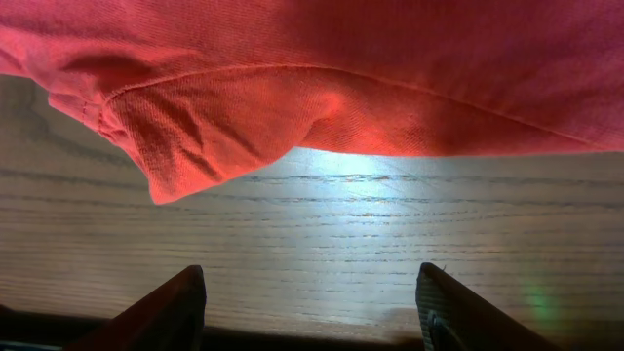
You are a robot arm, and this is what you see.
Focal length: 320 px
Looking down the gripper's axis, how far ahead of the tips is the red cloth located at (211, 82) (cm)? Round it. about 4 cm
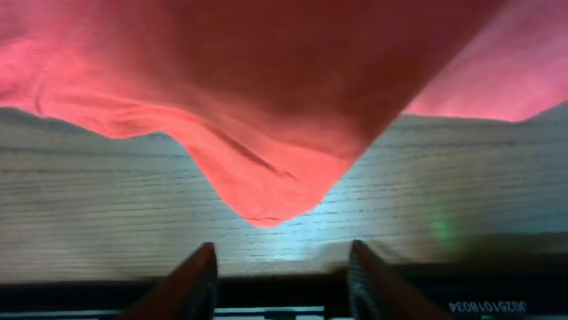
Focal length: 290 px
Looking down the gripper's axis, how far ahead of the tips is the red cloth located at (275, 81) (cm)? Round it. about 4 cm
